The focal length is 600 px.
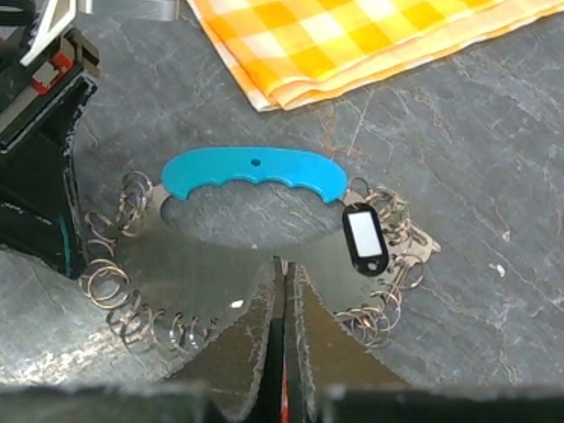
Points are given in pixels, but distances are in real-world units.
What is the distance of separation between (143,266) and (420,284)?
165 millimetres

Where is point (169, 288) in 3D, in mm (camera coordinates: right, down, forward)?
(-64, 44, 339)

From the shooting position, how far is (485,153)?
408mm

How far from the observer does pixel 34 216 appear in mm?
286

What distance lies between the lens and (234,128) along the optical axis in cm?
39.2

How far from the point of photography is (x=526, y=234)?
383mm

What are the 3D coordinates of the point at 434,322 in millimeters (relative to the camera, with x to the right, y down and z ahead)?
(90, 65, 349)

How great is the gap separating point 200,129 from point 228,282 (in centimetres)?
10.7

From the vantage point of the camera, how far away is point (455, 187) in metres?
0.393

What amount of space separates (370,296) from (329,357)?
266 millimetres

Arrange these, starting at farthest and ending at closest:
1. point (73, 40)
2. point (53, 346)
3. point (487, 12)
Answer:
point (487, 12) > point (53, 346) > point (73, 40)

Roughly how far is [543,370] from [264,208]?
191mm

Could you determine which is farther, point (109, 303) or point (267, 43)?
point (267, 43)

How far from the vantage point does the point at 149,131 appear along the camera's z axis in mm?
383

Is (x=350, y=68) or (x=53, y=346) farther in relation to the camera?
(x=350, y=68)

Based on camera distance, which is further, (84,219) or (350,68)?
(350,68)

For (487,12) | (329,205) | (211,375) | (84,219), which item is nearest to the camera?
(211,375)

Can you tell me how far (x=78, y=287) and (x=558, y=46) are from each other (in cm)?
39.9

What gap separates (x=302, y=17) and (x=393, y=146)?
0.400 ft

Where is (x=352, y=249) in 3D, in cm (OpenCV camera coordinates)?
(4.3, 2.3, 36.0)

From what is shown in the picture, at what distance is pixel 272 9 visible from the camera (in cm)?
43.5

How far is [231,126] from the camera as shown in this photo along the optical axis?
1.287ft

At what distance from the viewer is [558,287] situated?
369mm
